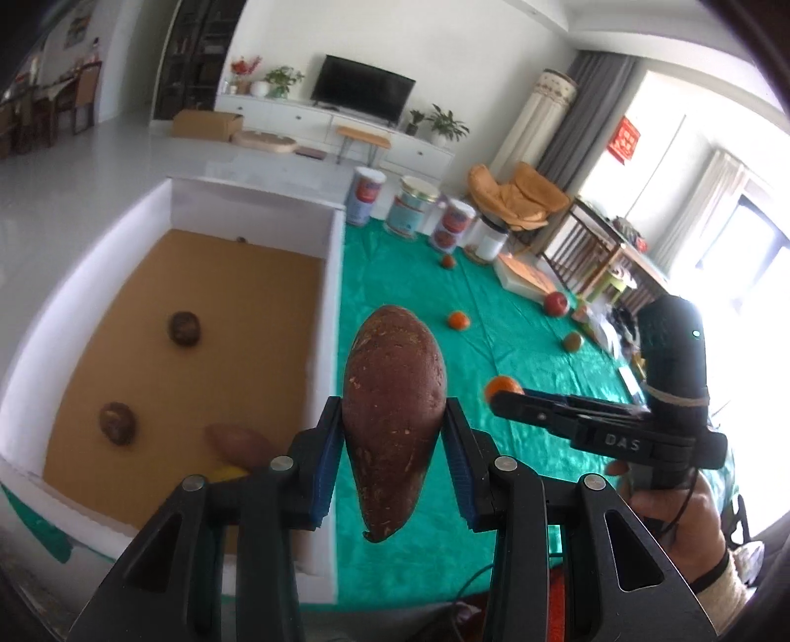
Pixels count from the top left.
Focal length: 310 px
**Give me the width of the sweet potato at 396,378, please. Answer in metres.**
0.03 metres

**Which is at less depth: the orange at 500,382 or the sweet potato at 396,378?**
the sweet potato

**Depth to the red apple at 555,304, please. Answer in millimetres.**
667 millimetres

